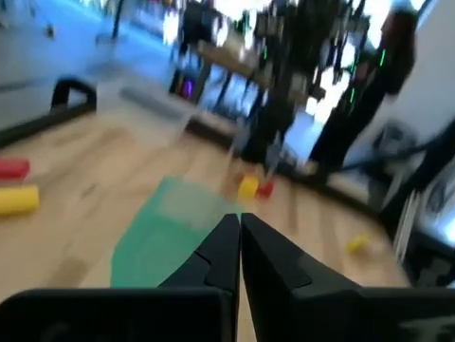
How far is the yellow cylinder at (x=4, y=200) laterally from where the fingertips are?
24.9 cm left to line up with the yellow cylinder at (x=4, y=200).
Give the along-axis distance from the fingertip plane to the yellow cylinder at (x=4, y=200).
Approximately 22.1 cm.
